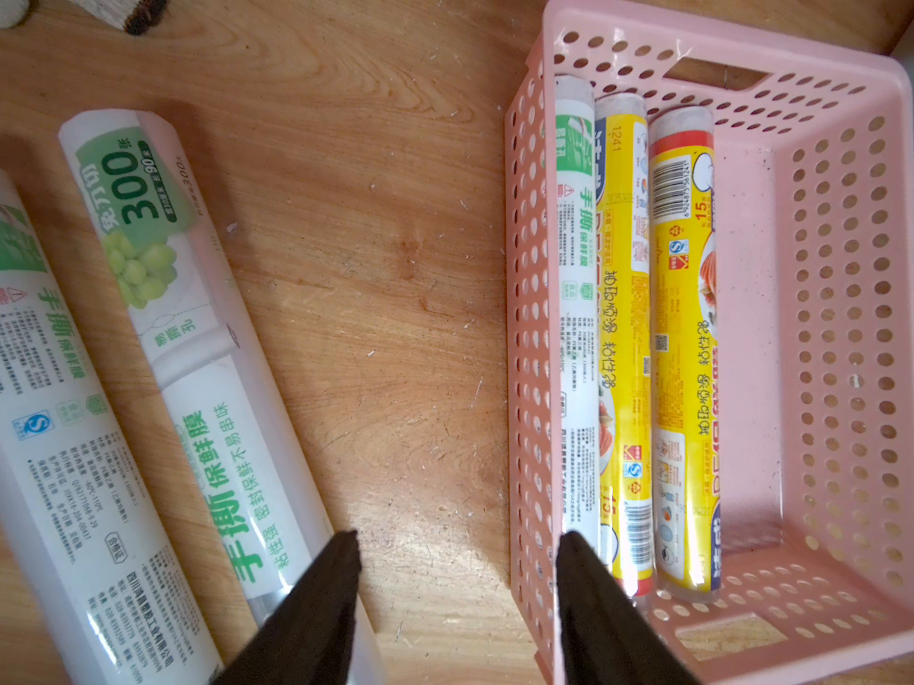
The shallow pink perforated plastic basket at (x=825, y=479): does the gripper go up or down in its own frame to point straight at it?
down

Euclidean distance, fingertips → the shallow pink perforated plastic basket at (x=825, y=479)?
roughly 34.3 cm

